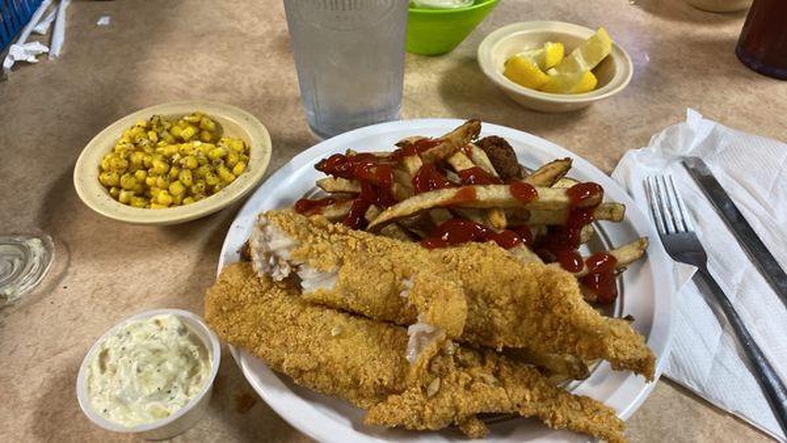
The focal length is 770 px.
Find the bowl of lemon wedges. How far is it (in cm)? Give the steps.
Pixel: (555, 64)
Edge pixels: (478, 57), (631, 72)
Span in pixels = √((631 − 478)² + (72 − 57)²) = 154 px
True span ≈ 11.9 cm
Distance = focal length × true span / span in pixels = 770 × 11.9 / 154 = 59.5 cm
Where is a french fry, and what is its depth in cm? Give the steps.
Pixel: (476, 201)
Edge pixels: (369, 227), (597, 201)
Span in pixels = √((597 − 369)² + (227 − 201)²) = 229 px
True span ≈ 12.6 cm
Distance = focal length × true span / span in pixels = 770 × 12.6 / 229 = 42.4 cm
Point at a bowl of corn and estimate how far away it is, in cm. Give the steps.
Pixel: (173, 161)
Edge pixels: (74, 185), (268, 143)
Span in pixels = √((268 − 74)² + (185 − 143)²) = 198 px
True span ≈ 12.8 cm
Distance = focal length × true span / span in pixels = 770 × 12.8 / 198 = 49.8 cm
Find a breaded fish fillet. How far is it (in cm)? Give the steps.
Pixel: (480, 277)
Edge pixels: (252, 237), (649, 351)
Span in pixels = √((649 − 252)² + (351 − 237)²) = 413 px
True span ≈ 20.6 cm
Distance = focal length × true span / span in pixels = 770 × 20.6 / 413 = 38.4 cm
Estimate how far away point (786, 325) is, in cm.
43.9
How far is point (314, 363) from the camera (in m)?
0.371
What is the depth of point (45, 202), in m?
0.529
